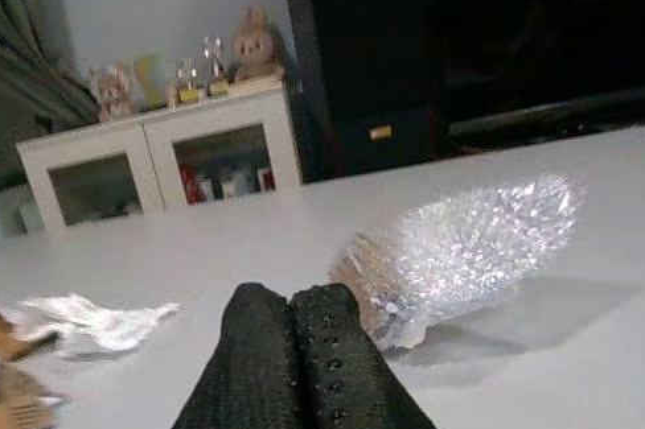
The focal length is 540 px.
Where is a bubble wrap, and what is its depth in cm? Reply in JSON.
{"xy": [448, 259], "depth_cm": 29.7}
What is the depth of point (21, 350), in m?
0.446
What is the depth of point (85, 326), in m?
0.453
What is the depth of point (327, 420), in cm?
6.4
